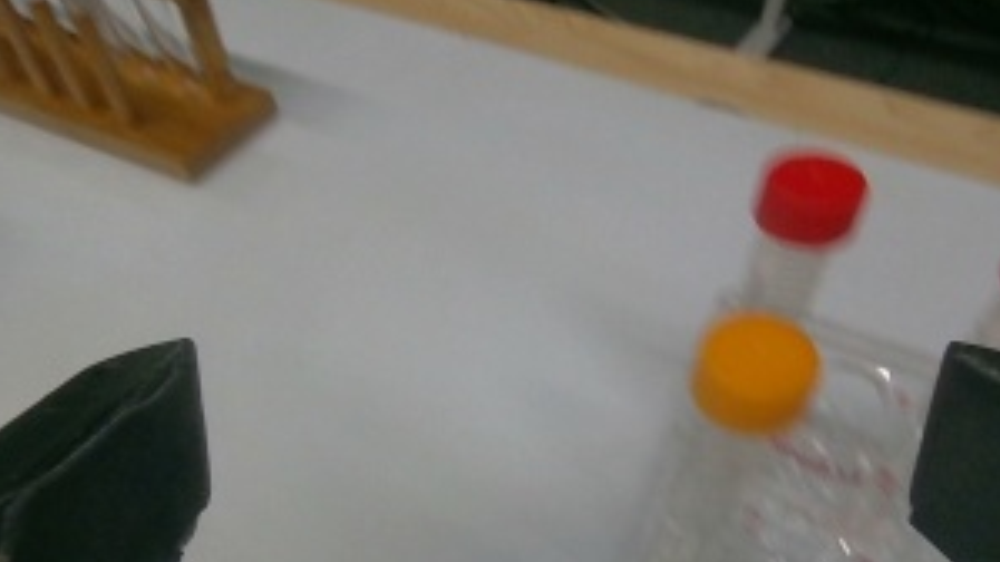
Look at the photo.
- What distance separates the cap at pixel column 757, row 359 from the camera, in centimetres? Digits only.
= 12.5
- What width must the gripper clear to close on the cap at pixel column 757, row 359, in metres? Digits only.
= 0.020
